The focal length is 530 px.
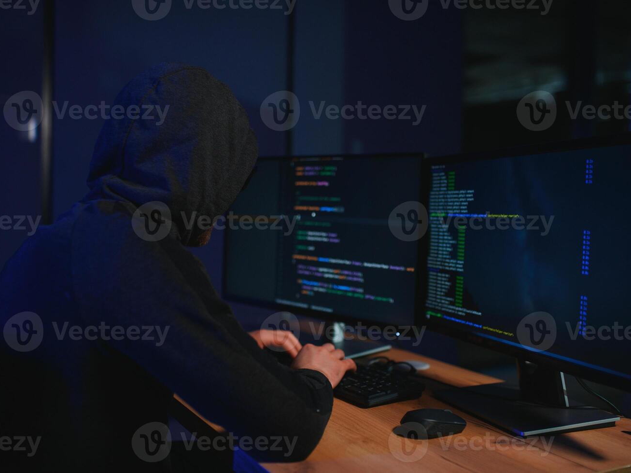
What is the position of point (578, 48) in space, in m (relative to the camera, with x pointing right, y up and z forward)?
(1.81, 1.29, 3.67)

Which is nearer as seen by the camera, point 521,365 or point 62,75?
point 521,365

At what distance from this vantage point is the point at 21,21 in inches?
65.3

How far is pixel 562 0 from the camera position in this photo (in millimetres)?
3845

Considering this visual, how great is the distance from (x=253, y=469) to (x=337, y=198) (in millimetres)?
836

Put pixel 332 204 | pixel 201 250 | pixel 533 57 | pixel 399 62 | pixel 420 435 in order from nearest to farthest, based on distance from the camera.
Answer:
1. pixel 420 435
2. pixel 332 204
3. pixel 201 250
4. pixel 399 62
5. pixel 533 57

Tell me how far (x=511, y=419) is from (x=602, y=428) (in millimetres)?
175

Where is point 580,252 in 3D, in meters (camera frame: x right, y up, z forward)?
(0.47, -0.03, 0.95)

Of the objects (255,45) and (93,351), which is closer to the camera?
(93,351)

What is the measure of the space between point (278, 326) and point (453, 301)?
968 mm

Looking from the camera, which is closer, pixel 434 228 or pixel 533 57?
pixel 434 228

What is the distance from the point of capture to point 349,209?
1.51 meters

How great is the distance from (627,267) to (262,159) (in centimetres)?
111

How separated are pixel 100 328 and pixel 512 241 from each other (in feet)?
2.63

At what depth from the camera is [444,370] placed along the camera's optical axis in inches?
56.9

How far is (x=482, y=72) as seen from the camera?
283 inches

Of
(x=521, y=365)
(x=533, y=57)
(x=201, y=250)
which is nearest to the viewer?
(x=521, y=365)

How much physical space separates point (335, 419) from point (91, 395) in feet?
1.51

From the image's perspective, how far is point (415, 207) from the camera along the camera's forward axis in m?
1.39

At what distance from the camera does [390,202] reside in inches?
56.5

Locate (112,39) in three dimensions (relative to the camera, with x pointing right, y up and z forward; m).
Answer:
(-0.69, 0.67, 1.80)

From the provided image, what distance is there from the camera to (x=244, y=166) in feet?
3.47

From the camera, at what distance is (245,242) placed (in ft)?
5.76
